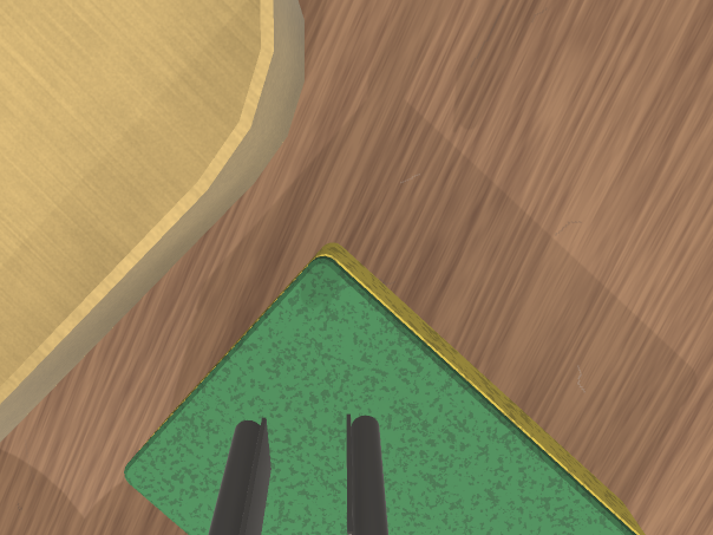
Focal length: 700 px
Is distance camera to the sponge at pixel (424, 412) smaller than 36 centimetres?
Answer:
yes
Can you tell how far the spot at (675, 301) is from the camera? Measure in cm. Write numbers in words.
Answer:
eighteen centimetres
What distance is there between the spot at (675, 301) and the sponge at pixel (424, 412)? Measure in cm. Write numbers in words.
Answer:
eight centimetres
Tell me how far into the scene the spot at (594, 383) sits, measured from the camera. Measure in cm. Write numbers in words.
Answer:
eighteen centimetres
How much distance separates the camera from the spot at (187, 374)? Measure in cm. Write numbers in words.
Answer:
nineteen centimetres
